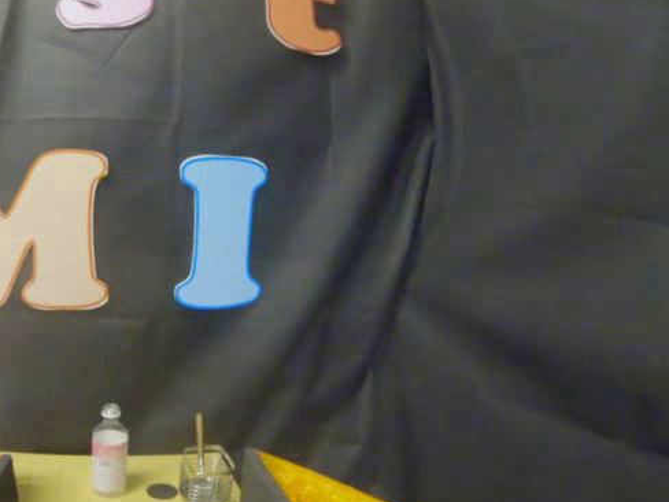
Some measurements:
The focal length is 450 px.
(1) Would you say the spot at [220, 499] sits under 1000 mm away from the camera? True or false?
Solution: True
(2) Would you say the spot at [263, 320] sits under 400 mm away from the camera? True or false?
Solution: False
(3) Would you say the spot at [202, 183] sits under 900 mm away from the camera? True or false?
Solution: True
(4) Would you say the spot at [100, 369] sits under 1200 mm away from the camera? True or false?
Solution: True
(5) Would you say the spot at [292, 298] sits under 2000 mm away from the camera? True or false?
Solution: True
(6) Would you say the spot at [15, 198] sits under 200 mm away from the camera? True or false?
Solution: False
